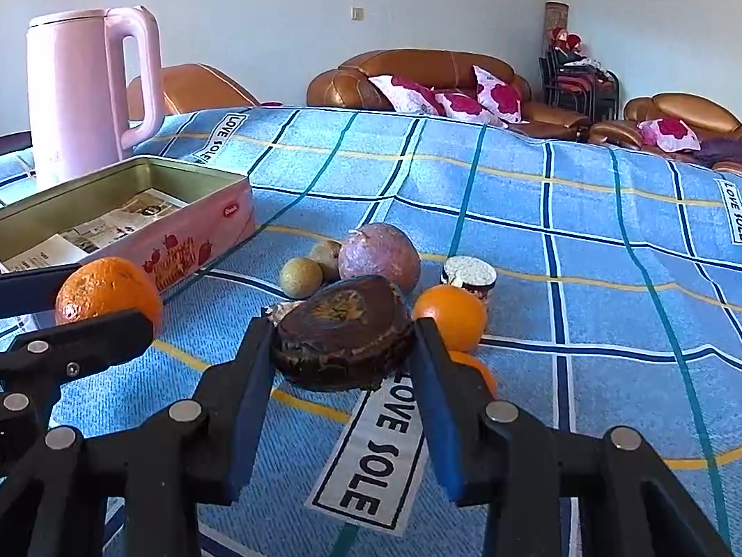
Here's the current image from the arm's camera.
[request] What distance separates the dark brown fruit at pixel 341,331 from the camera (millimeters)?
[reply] 106 millimeters
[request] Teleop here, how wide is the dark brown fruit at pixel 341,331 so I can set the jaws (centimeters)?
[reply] 3.7 centimeters
